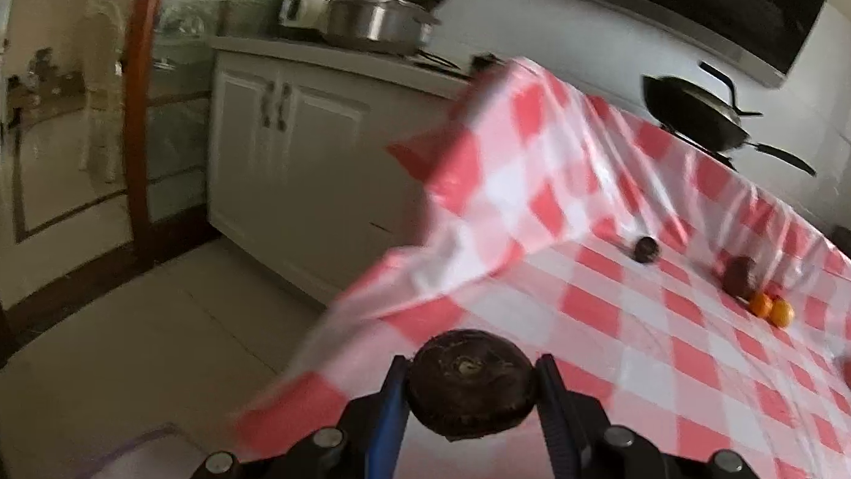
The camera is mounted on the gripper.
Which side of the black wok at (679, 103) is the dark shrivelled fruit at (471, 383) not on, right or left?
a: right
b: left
a: right
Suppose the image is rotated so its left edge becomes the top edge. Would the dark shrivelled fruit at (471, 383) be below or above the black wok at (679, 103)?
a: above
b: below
a: above
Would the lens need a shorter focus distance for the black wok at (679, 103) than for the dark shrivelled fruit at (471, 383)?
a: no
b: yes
a: no
